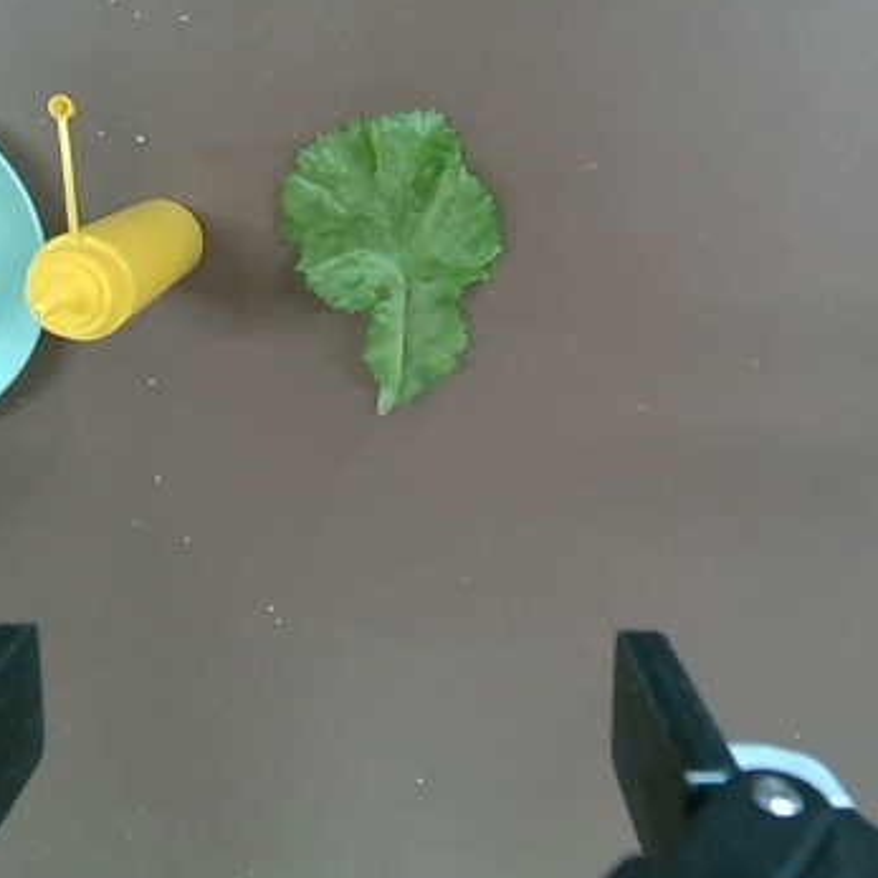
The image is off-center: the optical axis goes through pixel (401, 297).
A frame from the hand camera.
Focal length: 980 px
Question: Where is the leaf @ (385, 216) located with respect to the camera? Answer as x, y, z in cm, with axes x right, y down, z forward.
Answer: (-0.9, -4.5, 54.3)

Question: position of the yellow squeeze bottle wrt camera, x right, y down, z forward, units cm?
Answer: (-12.4, -1.6, 42.7)

